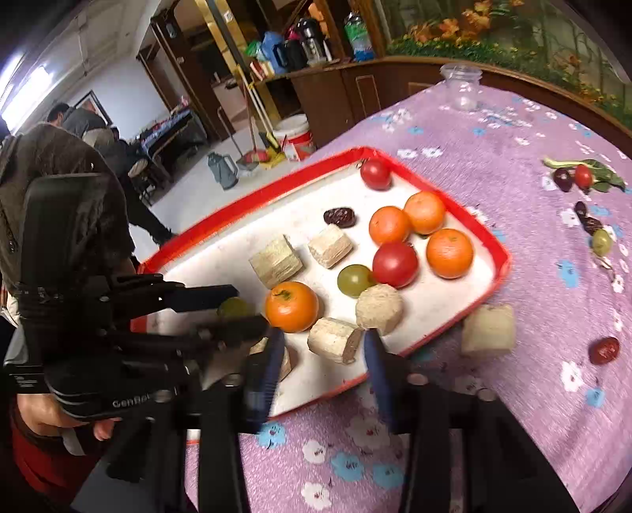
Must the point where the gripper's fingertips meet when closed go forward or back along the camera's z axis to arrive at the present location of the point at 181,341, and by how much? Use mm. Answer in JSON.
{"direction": "back", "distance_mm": 26}

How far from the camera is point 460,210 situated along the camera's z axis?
16.2 cm

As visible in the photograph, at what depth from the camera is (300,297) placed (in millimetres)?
154

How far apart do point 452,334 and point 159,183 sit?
3.783m

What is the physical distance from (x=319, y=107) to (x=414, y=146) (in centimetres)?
137.7

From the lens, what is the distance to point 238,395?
0.072 metres

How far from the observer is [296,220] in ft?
0.774

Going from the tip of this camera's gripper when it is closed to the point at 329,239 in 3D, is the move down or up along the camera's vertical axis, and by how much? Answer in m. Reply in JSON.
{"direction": "up", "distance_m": 0.060}

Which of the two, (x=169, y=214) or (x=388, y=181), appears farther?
(x=169, y=214)

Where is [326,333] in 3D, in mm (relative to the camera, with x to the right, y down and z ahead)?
(2, 35, 137)

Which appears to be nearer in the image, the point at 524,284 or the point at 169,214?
the point at 524,284

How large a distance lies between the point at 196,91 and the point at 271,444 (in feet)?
11.869

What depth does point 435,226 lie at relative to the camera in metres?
0.169

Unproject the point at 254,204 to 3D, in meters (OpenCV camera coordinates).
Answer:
(-0.072, -0.071, 0.243)

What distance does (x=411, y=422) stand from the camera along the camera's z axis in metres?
0.062

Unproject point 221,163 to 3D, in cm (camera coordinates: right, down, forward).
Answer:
(-84.0, -90.0, 176.3)

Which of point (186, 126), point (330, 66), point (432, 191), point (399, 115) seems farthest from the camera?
point (186, 126)

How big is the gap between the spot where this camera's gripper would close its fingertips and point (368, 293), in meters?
0.041

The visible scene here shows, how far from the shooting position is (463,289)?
0.153m

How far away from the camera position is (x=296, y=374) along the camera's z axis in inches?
5.90

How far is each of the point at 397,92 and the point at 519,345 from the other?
1.438 meters

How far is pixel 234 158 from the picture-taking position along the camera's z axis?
234.9 cm

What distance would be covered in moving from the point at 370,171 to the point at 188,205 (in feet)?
7.793

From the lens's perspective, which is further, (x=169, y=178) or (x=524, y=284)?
(x=169, y=178)

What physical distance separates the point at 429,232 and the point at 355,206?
7.9 centimetres

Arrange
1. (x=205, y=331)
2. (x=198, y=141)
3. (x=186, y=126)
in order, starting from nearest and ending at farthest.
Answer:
(x=205, y=331) → (x=186, y=126) → (x=198, y=141)

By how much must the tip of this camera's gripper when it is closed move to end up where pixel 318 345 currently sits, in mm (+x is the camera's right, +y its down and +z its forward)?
(-3, 6, 8)
